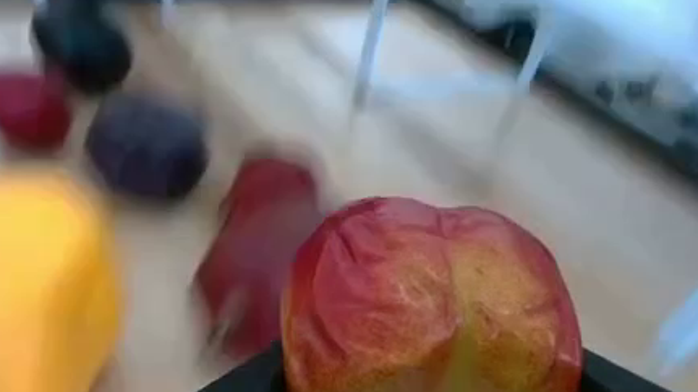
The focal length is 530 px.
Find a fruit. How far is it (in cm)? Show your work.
Position in the image: (429, 328)
Edge pixels: (285, 354), (580, 354)
Span in the image = 580 − 285 = 295 px
True span ≈ 4.8 cm
Depth = focal length × true span / span in the image = 530 × 4.8 / 295 = 8.6 cm
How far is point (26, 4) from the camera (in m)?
0.445
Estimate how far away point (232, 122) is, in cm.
39.0
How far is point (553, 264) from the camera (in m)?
0.094
